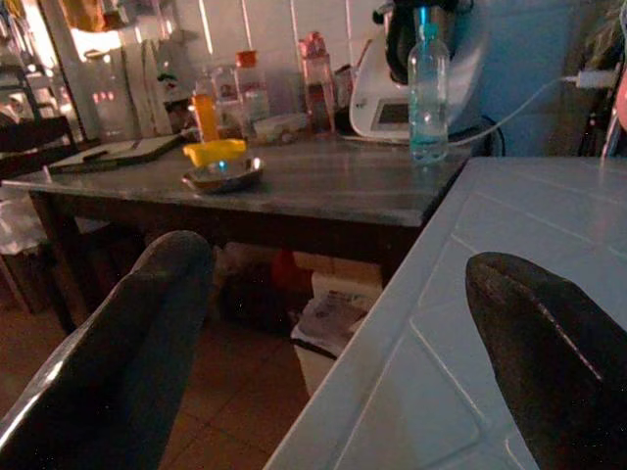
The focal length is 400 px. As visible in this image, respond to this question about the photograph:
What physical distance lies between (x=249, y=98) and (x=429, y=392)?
0.990 meters

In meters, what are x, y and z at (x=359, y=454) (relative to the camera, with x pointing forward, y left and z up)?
(0.194, -0.021, -0.108)

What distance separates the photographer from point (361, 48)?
3.518ft

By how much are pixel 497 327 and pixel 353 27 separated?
113.6cm

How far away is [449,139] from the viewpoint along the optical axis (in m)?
0.799

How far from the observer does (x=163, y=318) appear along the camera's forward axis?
6.9 centimetres

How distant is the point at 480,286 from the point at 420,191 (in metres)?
0.483

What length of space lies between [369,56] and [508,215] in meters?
0.616

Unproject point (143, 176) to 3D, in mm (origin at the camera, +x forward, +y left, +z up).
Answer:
(863, 376, 127)

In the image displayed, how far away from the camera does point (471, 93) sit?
0.783 m

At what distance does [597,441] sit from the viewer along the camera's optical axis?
5.9 centimetres

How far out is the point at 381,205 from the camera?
526 millimetres

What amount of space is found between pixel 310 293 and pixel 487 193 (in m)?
0.816

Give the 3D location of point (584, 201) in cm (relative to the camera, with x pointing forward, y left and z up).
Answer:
(47.0, -31.9, 4.0)

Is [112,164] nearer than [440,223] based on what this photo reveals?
No

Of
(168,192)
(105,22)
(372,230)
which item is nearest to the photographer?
(372,230)

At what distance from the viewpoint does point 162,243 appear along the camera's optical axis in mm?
88

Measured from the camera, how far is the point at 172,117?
1357mm

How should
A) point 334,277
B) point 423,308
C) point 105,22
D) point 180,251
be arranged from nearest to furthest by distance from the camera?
point 180,251 → point 423,308 → point 334,277 → point 105,22

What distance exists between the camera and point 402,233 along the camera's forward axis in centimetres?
50.0

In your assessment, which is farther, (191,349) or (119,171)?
(119,171)

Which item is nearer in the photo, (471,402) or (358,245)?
(471,402)

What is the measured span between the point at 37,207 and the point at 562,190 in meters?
1.110
